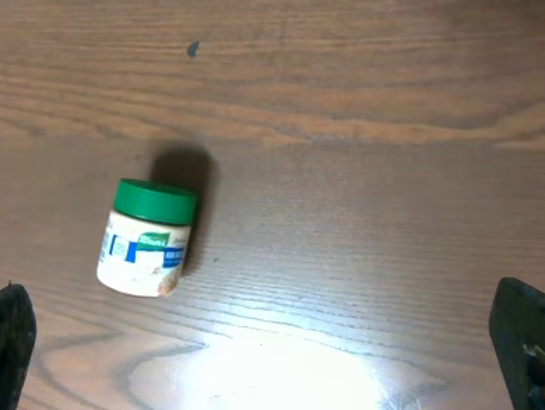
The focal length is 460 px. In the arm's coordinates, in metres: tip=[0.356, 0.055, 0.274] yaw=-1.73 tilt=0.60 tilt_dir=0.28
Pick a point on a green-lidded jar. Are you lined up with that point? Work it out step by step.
Green-lidded jar: at (154, 207)
Spot straight below the gripper: (352, 236)
Gap right in the image ≈ -0.145 m
Gap up in the image ≈ 0.021 m
Image right, in the arm's axes = (cos(yaw), sin(yaw)) = (cos(-1.73), sin(-1.73)) = (-0.159, -0.987)
Image up, in the arm's axes = (-sin(yaw), cos(yaw)) = (0.987, -0.159)
Move = gap right × image right + gap up × image up = -0.145 × (-0.159, -0.987) + 0.021 × (0.987, -0.159) = (0.044, 0.140) m
Goal = tip + move = (0.356, 0.055) + (0.044, 0.140) = (0.400, 0.195) m
Length of the move = √(0.044² + 0.140²) = 0.147 m
Lined up (within 0.02 m)? 0.147 ≥ 0.02, so no
